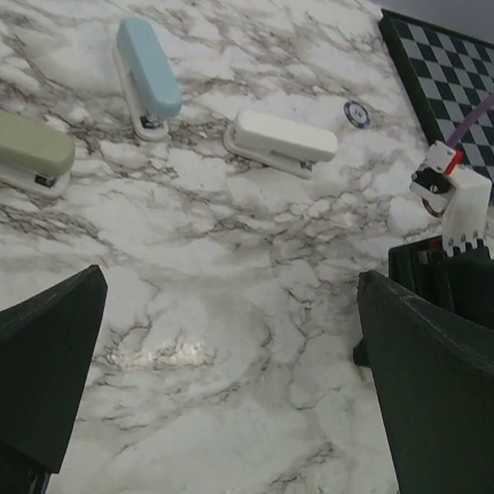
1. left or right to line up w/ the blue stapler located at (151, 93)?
left
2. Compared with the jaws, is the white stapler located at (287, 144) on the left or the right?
right
